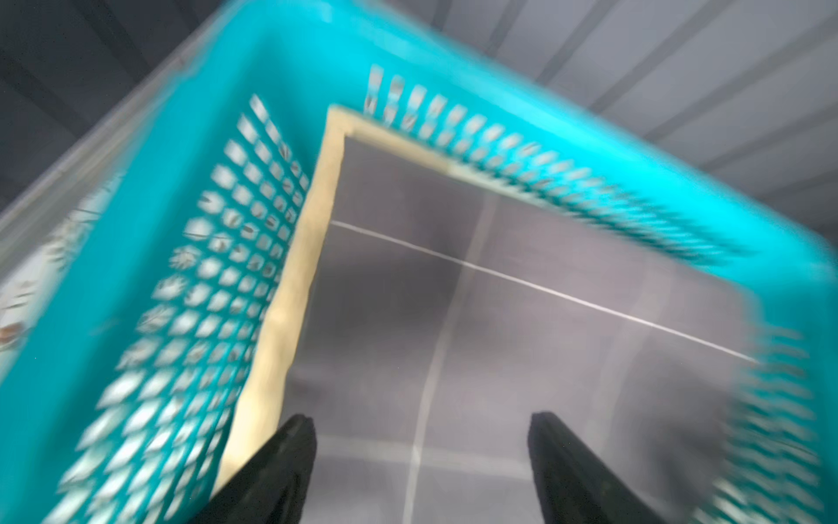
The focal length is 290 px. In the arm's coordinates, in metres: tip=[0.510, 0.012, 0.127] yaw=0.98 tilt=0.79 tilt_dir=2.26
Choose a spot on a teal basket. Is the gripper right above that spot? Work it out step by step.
Teal basket: at (120, 388)
Spot straight below the gripper: (390, 402)
Error right in the picture ≈ -0.093 m
Error up in the picture ≈ 0.011 m
Picture right, in the arm's axes = (cos(yaw), sin(yaw)) = (cos(0.98), sin(0.98)) = (0.557, 0.830)
Picture up, in the arm's axes = (-sin(yaw), cos(yaw)) = (-0.830, 0.557)
Move = error right · picture right + error up · picture up = -0.093 · (0.557, 0.830) + 0.011 · (-0.830, 0.557) = (-0.061, -0.071) m
Goal = tip + move = (0.510, 0.012) + (-0.061, -0.071) = (0.449, -0.059) m
Length of the move = √((-0.061)² + (-0.071)²) = 0.094 m
Lined up (within 0.02 m)? 0.094 ≥ 0.02, so no
